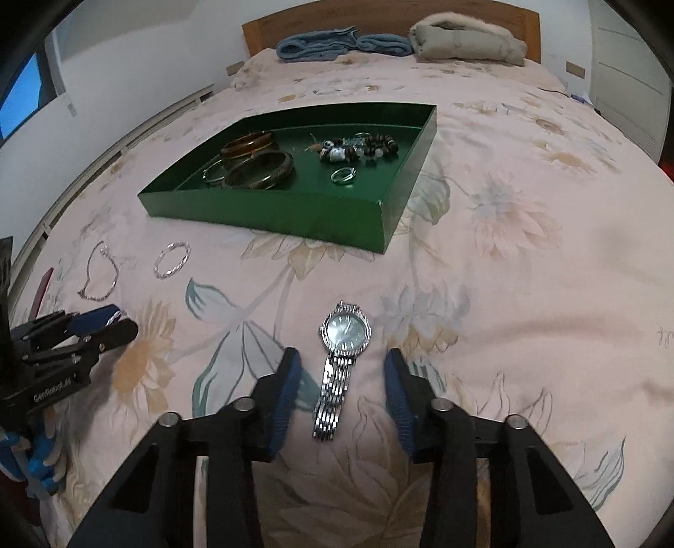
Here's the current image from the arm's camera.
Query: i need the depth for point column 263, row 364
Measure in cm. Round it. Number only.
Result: 12
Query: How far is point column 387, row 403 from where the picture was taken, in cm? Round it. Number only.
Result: 10
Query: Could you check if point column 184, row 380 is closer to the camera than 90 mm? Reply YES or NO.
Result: NO
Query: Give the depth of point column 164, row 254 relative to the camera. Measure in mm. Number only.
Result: 188
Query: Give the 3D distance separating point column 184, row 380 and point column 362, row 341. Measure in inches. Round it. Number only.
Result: 4
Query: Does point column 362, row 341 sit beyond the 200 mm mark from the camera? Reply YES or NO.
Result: NO
